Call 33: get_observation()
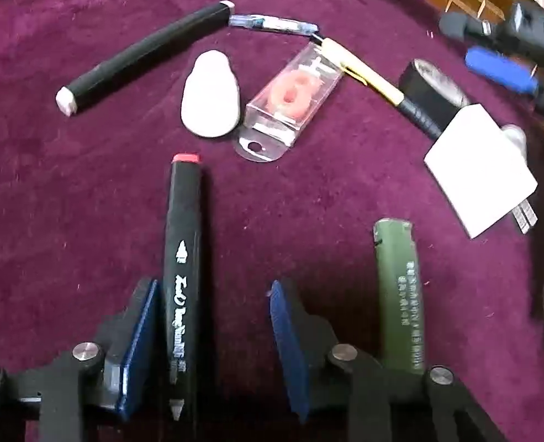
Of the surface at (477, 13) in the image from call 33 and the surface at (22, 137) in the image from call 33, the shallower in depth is the surface at (22, 137) in the image from call 33.
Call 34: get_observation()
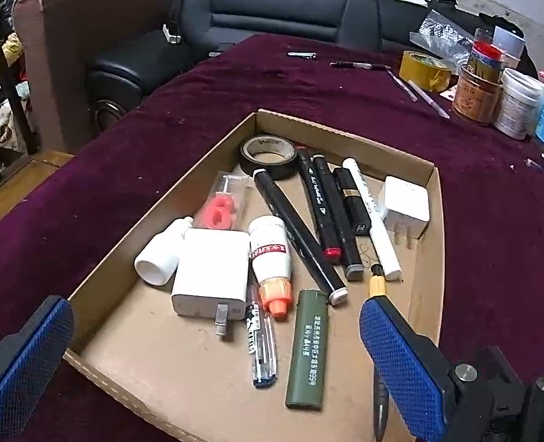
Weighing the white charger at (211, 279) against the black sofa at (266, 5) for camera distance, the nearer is the white charger.
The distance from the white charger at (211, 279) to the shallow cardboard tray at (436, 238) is eighteen centimetres.
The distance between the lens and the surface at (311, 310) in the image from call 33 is thirteen centimetres.
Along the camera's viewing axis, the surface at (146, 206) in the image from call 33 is fourteen centimetres out.
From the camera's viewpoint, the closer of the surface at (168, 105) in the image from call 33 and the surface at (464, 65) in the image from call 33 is the surface at (168, 105) in the image from call 33.
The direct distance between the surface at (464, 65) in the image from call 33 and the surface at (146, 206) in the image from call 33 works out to thirty-three centimetres.
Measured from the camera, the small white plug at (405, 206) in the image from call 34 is twenty-eight centimetres away.
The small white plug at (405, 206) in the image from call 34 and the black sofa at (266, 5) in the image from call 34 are one hundred forty-three centimetres apart.
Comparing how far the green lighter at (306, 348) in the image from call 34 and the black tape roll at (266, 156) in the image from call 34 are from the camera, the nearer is the green lighter.
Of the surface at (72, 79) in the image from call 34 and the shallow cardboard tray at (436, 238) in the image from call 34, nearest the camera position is the shallow cardboard tray at (436, 238) in the image from call 34.
